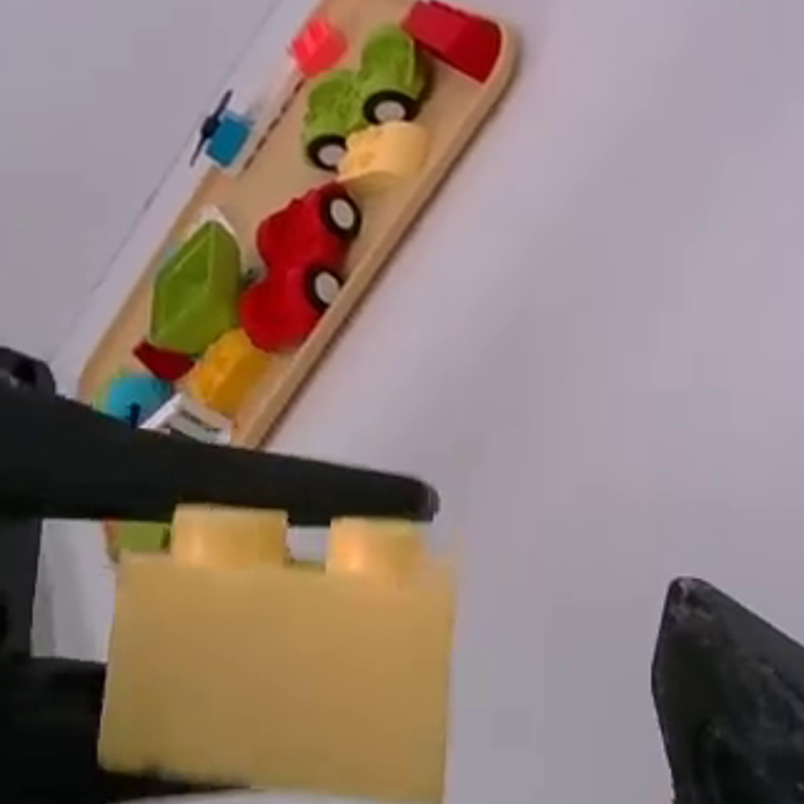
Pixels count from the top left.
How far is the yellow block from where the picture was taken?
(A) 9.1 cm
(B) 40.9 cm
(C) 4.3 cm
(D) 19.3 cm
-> (A)
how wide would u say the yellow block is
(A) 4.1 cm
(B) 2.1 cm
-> (B)
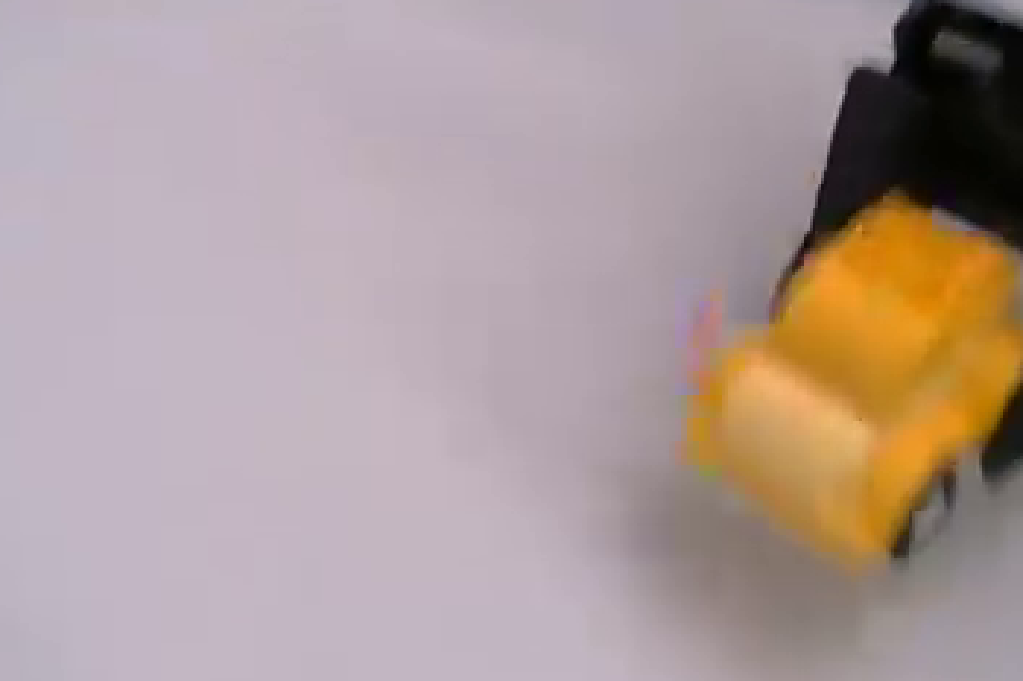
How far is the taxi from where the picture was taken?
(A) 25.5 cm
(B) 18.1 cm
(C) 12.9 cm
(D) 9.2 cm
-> (A)
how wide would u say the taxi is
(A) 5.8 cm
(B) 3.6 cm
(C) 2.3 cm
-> (A)
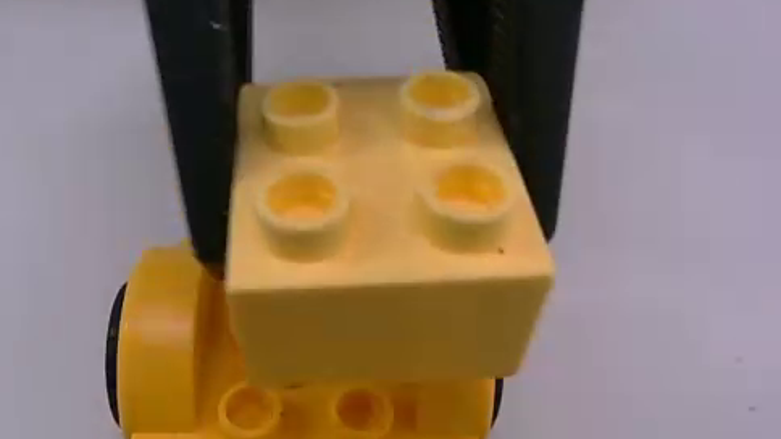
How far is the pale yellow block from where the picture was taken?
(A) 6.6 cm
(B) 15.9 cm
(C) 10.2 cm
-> (A)
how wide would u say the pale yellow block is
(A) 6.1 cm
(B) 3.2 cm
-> (B)
